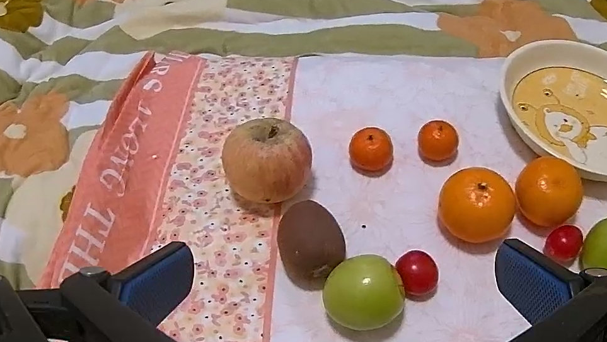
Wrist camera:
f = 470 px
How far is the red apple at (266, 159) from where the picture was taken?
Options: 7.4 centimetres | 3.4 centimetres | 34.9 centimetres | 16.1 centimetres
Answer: 34.9 centimetres
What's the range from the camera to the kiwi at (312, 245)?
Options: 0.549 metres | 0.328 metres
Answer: 0.328 metres
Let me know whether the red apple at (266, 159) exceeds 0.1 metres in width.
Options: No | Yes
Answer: No
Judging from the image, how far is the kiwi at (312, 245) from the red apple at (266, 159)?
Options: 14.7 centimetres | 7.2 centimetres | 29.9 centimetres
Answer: 7.2 centimetres
